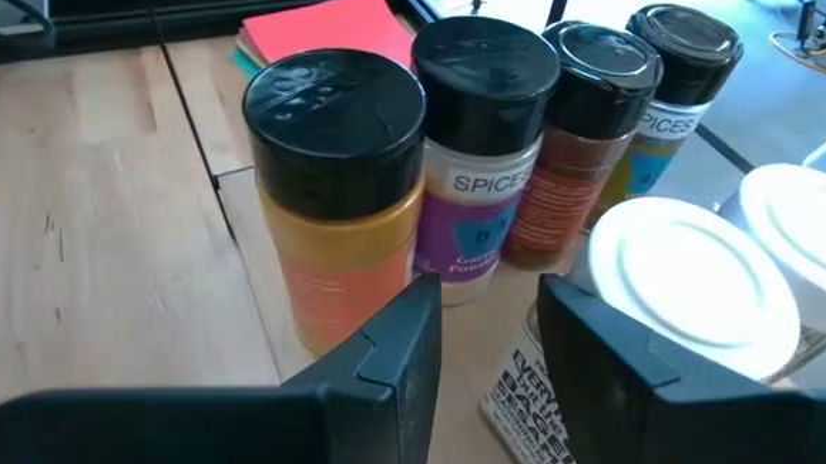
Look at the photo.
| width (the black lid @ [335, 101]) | 4 cm |
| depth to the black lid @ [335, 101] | 11 cm |
